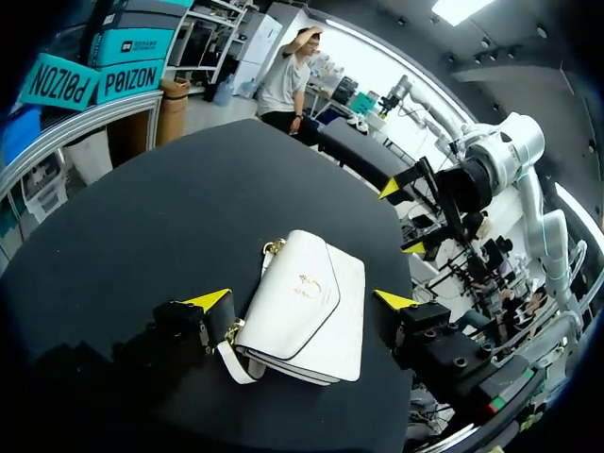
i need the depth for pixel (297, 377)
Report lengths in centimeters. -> 17.6
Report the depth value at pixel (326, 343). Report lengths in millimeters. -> 184
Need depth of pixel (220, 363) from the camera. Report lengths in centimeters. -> 16.9
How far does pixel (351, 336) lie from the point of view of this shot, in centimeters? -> 20.2
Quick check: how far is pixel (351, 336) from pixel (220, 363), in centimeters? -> 15.4
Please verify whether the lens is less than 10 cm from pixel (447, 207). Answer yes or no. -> no
